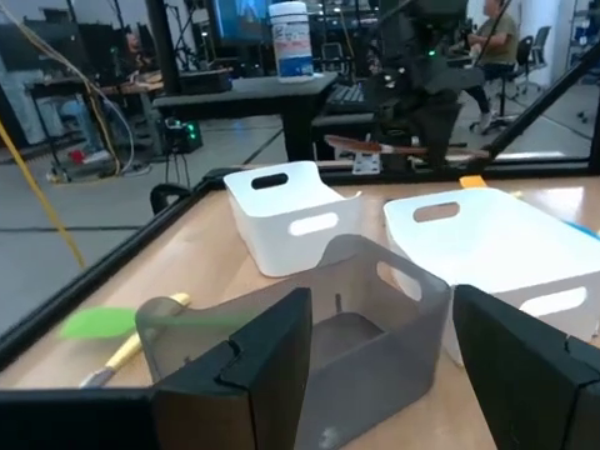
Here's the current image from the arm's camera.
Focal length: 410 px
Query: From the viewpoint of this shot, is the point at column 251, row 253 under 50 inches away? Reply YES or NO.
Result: YES
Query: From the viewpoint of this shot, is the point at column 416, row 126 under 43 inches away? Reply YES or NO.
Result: YES
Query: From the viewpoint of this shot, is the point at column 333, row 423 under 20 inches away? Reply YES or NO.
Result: YES
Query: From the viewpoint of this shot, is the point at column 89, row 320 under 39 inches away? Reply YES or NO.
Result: YES
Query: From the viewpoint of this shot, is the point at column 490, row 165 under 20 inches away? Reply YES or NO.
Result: NO
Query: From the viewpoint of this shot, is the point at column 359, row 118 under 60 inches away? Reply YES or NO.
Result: YES
